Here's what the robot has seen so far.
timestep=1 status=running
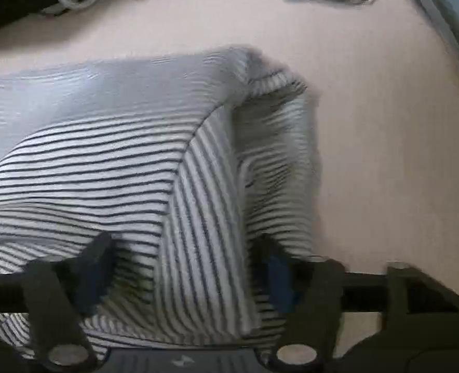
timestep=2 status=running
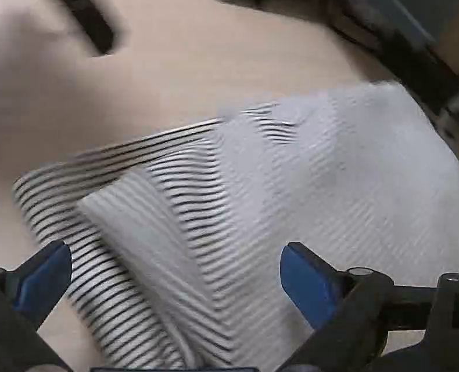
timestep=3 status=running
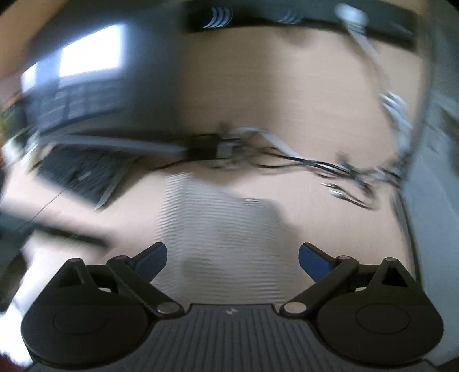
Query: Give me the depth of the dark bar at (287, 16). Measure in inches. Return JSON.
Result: {"value_in": 12}
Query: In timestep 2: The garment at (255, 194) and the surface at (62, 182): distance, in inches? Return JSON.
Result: {"value_in": 4}
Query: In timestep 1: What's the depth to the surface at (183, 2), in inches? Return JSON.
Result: {"value_in": 14}
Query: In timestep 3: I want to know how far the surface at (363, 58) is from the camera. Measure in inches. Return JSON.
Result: {"value_in": 12}
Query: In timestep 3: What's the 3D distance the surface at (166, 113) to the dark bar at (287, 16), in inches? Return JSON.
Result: {"value_in": 12}
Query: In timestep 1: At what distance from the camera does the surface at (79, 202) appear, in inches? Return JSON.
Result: {"value_in": 5}
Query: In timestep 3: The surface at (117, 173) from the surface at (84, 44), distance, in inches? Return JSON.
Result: {"value_in": 11}
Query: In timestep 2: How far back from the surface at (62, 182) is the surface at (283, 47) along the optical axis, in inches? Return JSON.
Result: {"value_in": 7}
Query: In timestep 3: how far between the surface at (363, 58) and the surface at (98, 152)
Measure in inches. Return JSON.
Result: {"value_in": 22}
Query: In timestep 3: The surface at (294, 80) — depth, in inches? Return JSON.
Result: {"value_in": 15}
